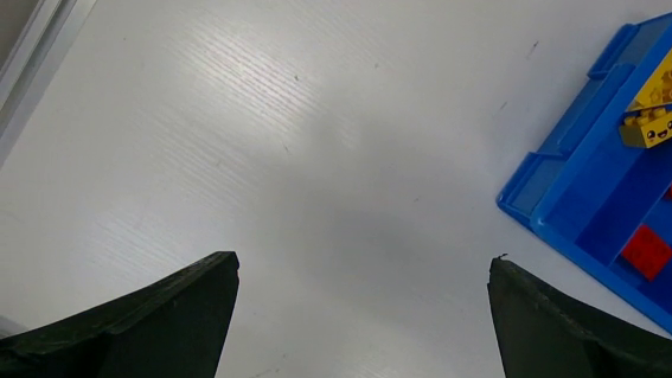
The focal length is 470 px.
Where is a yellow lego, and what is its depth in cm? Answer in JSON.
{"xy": [657, 125], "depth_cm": 37.5}
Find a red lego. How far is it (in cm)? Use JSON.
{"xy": [646, 251], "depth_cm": 38.7}
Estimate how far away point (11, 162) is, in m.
0.358
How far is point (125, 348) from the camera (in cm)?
8.6
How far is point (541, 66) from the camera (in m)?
0.392
